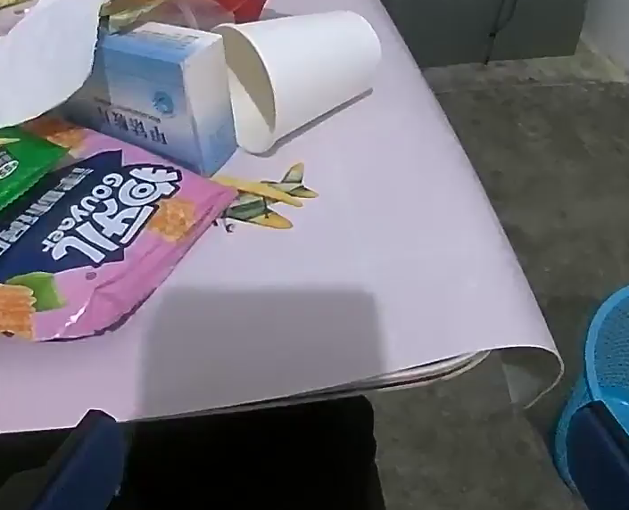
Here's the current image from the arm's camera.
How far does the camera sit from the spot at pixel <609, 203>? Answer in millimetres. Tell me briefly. I'd estimate 952 millimeters.
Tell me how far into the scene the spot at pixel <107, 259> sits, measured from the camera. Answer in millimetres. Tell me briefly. Roughly 228 millimeters from the viewpoint.
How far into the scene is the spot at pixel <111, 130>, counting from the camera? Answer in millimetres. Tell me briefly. 307 millimeters or so.
